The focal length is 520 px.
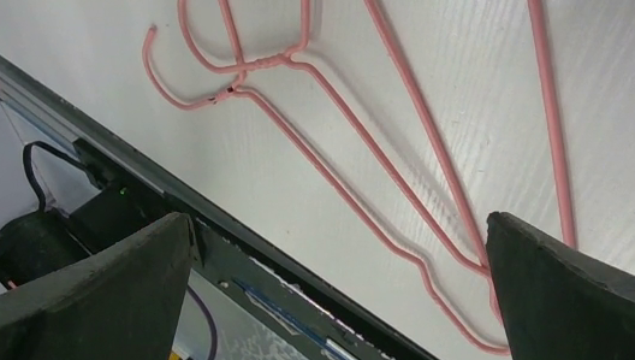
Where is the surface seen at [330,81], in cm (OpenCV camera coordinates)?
(0.7, -5.1, 26.5)

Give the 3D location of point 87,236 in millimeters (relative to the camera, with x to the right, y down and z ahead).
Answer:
(-222, 54, 514)

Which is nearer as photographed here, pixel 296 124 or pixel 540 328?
pixel 540 328

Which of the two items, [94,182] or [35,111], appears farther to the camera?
[35,111]

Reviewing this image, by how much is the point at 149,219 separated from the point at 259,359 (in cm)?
23.3

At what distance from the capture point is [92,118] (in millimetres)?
531

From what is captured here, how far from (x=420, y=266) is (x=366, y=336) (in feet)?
0.479

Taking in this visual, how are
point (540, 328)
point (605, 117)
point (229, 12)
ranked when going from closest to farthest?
point (540, 328) → point (605, 117) → point (229, 12)

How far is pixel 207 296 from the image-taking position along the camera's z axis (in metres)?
0.633

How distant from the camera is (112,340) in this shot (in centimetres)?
10.2

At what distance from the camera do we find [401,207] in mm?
292

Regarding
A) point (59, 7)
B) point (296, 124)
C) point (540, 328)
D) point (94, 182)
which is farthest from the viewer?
point (94, 182)

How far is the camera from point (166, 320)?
0.432 ft

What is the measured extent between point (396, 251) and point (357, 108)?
97 mm

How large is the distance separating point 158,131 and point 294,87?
0.651ft

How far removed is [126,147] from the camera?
52.1 centimetres

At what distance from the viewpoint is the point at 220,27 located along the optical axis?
0.299 meters

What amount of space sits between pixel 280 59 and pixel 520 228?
174 mm

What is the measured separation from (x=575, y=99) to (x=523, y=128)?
0.026 meters

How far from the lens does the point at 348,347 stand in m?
0.458

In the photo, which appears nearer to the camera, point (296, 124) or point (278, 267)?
point (296, 124)

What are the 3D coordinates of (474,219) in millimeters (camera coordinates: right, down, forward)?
(79, 20, 258)

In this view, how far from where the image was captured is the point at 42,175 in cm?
81.6
